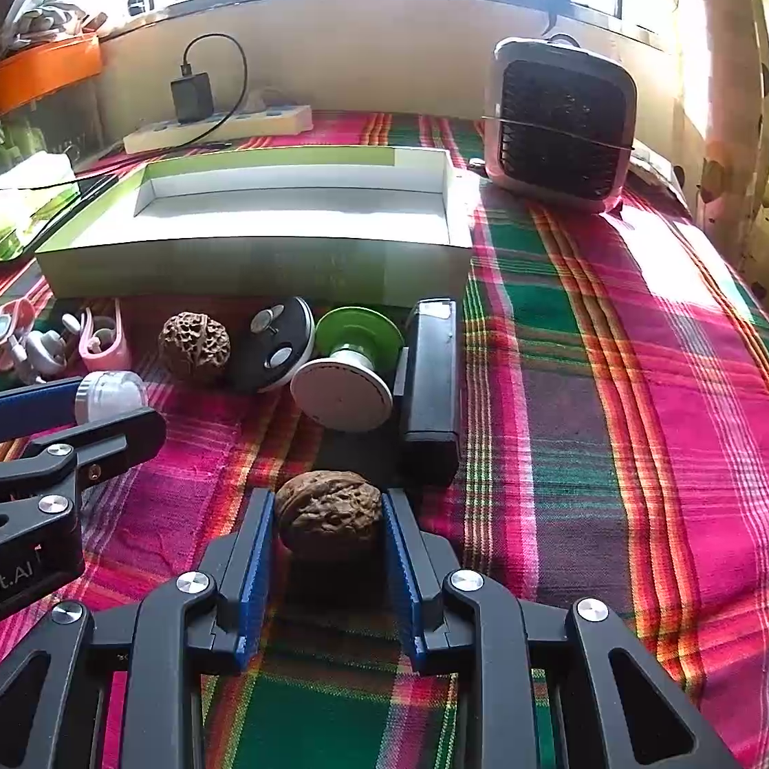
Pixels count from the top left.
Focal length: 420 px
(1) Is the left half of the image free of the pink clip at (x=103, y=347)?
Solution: no
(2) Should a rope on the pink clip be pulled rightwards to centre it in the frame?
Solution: yes
